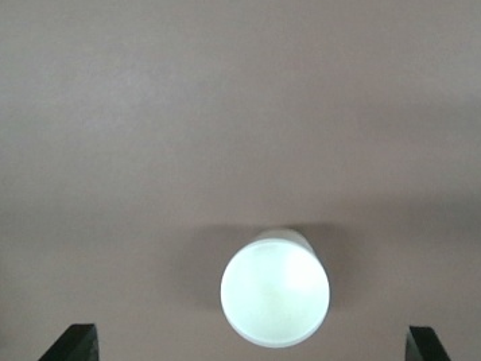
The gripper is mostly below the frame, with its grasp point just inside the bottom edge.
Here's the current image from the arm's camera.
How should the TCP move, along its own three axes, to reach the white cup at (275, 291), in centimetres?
Move 0.4 cm to the right, 5.1 cm down and 20.3 cm forward.
